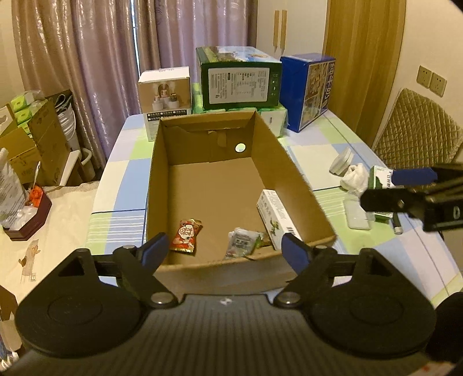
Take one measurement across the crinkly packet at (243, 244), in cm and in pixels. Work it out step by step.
Physical size: about 4.6 cm
Opposite edges: (228, 242), (256, 246)
Size in pixels = sqrt((256 - 228)^2 + (246 - 242)^2) = 28 px
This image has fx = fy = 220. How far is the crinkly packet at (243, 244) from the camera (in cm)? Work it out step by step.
Depth = focal length * physical size / size in pixels = 220 * 4.6 / 28 = 36.1 cm
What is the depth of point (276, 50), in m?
1.005
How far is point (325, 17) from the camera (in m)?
0.563
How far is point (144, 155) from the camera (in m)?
0.539
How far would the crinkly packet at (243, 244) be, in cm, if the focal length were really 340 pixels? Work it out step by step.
Depth = focal length * physical size / size in pixels = 340 * 4.6 / 28 = 55.9 cm
